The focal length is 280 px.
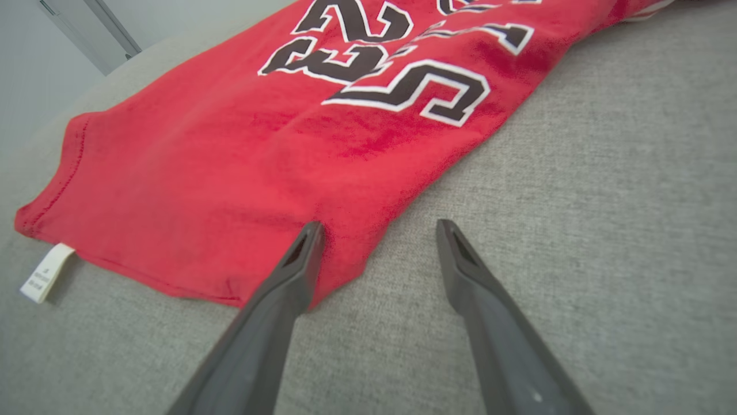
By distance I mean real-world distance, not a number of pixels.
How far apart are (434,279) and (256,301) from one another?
0.199 feet

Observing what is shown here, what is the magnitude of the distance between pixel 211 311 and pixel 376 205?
84mm

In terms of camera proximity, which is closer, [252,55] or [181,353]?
[181,353]

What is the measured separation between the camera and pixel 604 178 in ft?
0.351

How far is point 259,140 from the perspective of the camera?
15.0 cm

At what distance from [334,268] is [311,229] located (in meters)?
0.019

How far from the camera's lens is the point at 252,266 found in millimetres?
117

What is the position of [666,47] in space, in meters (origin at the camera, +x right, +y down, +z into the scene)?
(0.156, -0.082, 0.139)

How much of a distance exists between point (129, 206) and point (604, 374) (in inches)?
8.72

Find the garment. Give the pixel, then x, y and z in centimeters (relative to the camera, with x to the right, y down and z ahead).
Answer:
[230,173], at (-6.9, -1.6, 14.2)

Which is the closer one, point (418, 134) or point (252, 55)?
point (418, 134)

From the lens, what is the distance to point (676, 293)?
8.1 centimetres

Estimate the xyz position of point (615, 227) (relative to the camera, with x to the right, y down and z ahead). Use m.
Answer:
(0.086, 0.008, 0.096)

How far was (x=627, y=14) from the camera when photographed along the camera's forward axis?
135mm

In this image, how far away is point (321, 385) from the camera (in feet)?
0.308

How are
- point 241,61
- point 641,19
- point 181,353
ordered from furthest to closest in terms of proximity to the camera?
1. point 241,61
2. point 641,19
3. point 181,353

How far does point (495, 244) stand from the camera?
10.4cm

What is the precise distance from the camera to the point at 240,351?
61 mm
